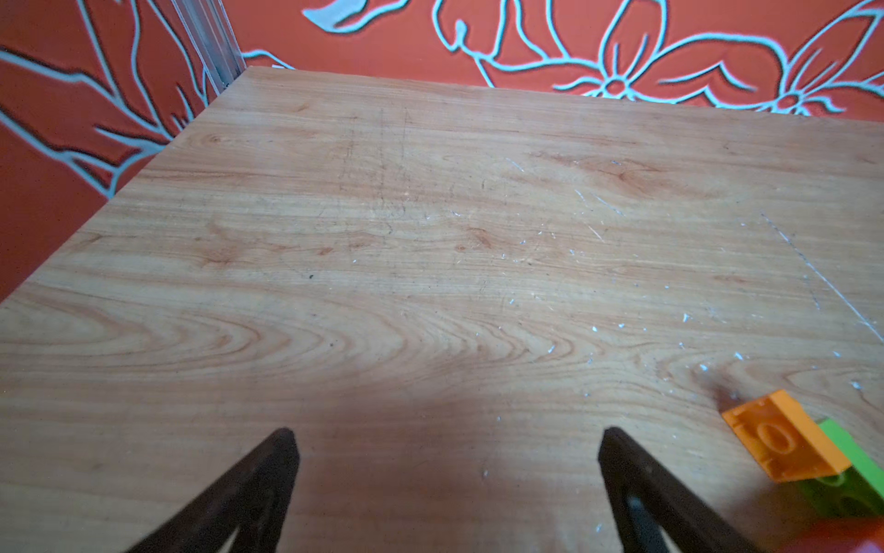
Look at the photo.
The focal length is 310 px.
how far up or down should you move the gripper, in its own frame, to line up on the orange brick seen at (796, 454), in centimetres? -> down: 4.5 centimetres
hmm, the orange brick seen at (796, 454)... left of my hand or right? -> right
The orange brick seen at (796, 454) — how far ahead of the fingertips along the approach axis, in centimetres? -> 2.6 centimetres
